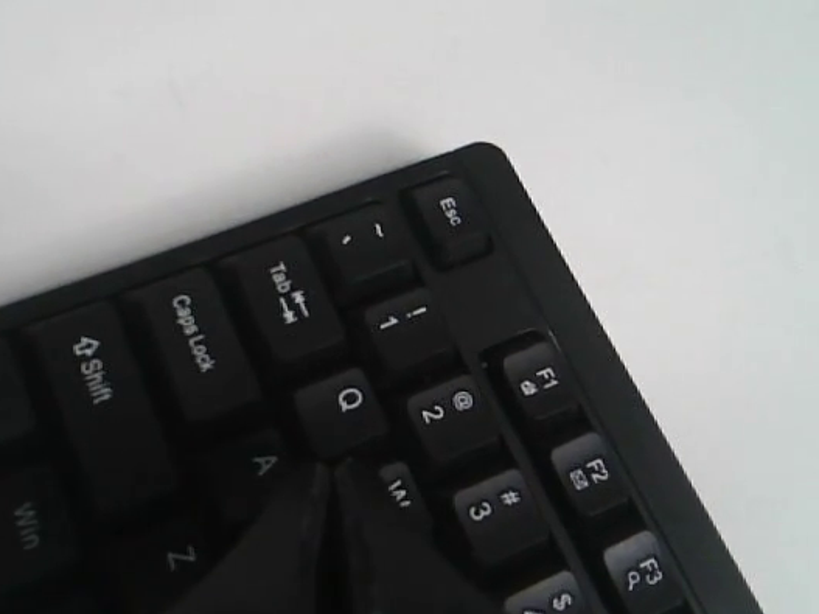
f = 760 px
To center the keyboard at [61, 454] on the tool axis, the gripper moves 1.8 inches to the left and 0.4 inches up.
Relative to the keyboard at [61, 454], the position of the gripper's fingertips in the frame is lower.
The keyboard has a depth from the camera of 5.2 inches.
